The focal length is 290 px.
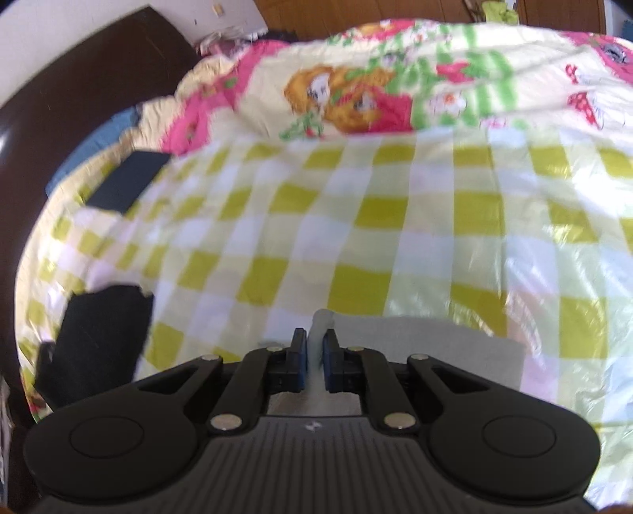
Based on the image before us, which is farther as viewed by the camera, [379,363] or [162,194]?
[162,194]

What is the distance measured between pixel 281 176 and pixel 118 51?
1.084m

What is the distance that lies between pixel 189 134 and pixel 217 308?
57.3cm

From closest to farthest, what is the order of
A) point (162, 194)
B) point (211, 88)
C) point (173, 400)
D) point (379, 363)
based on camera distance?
point (173, 400) < point (379, 363) < point (162, 194) < point (211, 88)

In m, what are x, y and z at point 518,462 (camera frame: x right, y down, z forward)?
(0.040, 0.039, 0.037)

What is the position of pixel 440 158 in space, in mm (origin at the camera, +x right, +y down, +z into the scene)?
(163, -135, 334)

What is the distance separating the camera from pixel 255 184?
40.6cm

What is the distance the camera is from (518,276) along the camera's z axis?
0.708 feet

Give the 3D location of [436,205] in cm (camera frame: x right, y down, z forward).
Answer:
(13.4, -6.4, 29.3)

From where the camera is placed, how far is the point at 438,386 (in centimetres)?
6.7

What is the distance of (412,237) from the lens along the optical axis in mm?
282

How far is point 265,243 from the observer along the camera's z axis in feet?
1.111

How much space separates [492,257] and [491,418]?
22.5 centimetres

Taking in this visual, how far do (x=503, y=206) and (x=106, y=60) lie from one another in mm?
1301

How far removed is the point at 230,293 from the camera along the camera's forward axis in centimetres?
32.5

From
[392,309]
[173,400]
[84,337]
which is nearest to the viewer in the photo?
[173,400]

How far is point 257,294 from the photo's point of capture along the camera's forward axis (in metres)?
0.307

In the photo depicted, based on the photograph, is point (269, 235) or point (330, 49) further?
point (330, 49)

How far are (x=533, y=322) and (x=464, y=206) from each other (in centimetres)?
13.9

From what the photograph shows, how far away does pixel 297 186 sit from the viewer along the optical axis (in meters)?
0.372

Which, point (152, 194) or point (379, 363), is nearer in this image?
point (379, 363)

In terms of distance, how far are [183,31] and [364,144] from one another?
146.0 centimetres

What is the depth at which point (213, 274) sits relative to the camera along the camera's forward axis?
351mm
